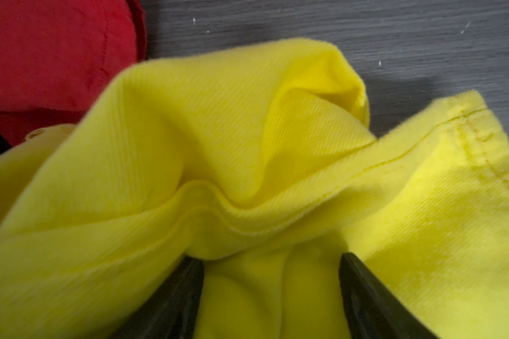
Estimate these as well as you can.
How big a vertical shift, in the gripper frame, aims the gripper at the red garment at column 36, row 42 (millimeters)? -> up 89
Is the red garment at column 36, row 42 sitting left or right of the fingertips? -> left
